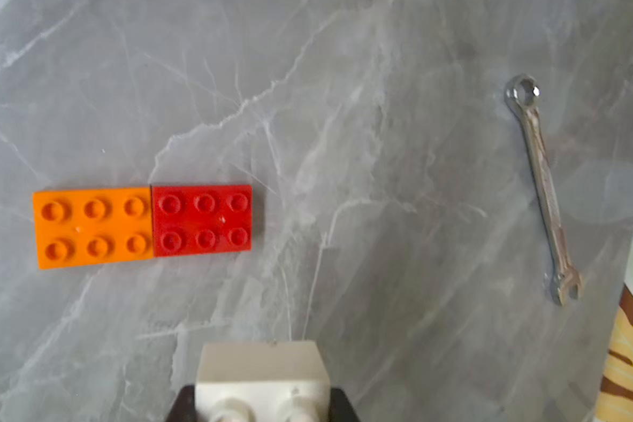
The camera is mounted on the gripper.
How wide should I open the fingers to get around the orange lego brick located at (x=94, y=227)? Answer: approx. 3 centimeters
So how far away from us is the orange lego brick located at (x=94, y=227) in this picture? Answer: approx. 16 centimeters
